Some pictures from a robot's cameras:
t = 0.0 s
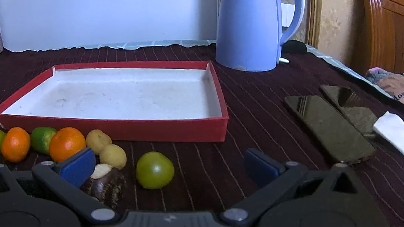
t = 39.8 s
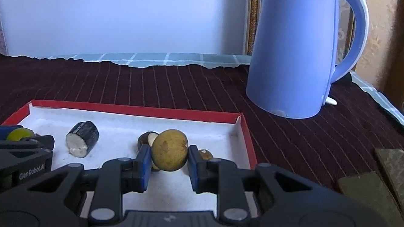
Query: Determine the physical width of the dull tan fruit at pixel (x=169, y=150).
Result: For the dull tan fruit at pixel (x=169, y=150), the width is 2.1 centimetres.
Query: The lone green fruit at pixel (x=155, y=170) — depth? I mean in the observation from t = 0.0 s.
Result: The image puts the lone green fruit at pixel (x=155, y=170) at a depth of 18.4 centimetres.
